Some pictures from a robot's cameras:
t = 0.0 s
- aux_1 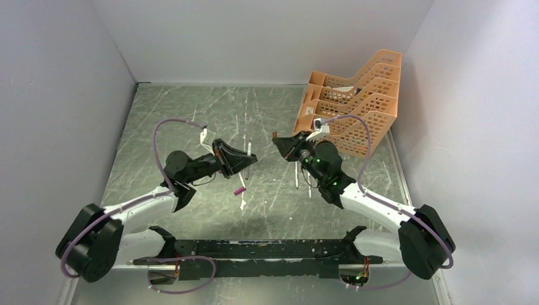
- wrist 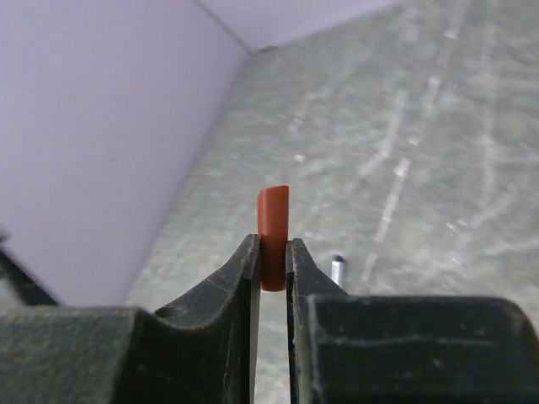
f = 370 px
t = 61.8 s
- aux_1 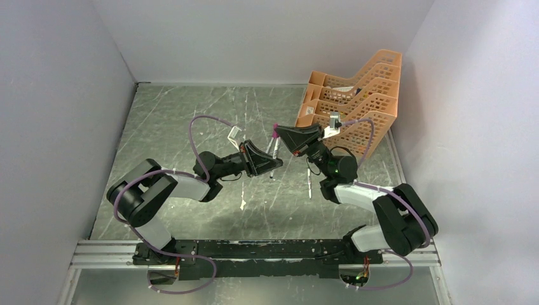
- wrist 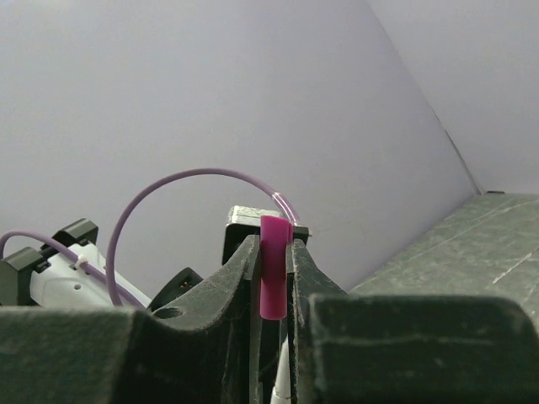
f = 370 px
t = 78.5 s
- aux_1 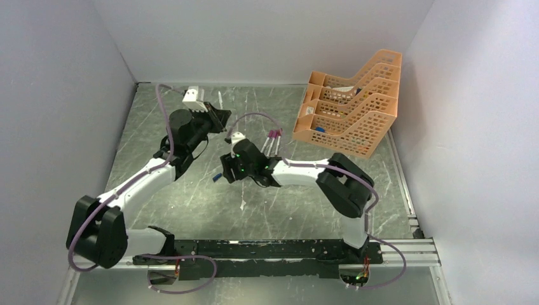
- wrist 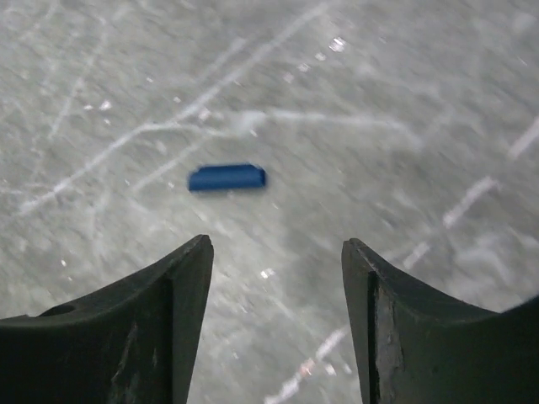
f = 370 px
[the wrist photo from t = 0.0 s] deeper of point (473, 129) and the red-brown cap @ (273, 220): point (473, 129)
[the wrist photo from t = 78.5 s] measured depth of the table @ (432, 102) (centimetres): 17
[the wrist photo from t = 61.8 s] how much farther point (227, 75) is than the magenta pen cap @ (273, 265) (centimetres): 63
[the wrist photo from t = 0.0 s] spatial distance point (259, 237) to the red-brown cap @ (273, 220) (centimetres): 1
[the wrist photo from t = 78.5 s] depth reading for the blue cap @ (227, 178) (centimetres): 20
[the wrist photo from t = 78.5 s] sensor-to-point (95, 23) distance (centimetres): 23
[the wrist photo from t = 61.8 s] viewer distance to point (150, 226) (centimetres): 76
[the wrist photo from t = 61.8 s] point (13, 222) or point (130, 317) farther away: point (13, 222)
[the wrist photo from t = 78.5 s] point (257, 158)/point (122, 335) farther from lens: point (257, 158)
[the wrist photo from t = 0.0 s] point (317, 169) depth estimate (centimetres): 50
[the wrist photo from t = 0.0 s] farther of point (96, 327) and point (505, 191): point (505, 191)
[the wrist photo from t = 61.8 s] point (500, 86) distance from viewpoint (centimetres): 63
